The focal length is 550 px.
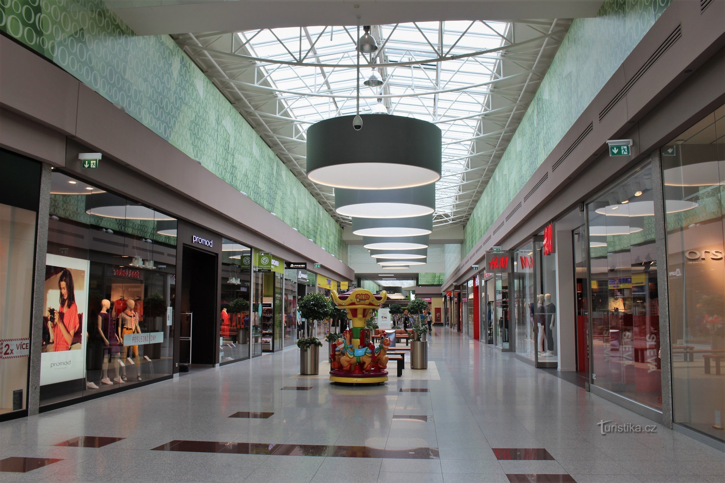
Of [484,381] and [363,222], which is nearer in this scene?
[484,381]

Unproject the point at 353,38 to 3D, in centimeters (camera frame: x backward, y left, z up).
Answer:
(-1577, 25, 583)

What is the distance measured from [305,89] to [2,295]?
13.6 m

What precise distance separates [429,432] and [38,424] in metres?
5.30

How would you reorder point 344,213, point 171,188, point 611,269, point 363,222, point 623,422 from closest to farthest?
point 623,422 → point 611,269 → point 171,188 → point 344,213 → point 363,222

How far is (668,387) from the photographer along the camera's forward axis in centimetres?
742

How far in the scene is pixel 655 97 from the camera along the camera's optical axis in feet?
23.3

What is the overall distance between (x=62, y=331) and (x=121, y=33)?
5762 millimetres

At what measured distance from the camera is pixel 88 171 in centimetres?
934

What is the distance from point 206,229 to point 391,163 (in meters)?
7.63

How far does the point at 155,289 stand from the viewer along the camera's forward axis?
12.3 metres

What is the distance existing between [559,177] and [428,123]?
3577 millimetres

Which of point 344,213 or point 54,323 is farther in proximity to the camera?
point 344,213

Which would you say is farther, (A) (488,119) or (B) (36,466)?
(A) (488,119)

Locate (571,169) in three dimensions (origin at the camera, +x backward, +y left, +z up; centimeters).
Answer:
(-1117, -425, 147)

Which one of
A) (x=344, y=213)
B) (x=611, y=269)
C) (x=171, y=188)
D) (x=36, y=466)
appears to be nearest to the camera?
(x=36, y=466)

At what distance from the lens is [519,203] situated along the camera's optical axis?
1748cm

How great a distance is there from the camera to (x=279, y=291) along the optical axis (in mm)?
23016

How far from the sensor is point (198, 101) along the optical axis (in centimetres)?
1491

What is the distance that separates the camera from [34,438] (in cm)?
666

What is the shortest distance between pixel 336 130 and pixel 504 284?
1425cm

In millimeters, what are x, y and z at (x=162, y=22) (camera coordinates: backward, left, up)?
(-10680, 3882, 4258)

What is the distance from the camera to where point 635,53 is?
782 cm
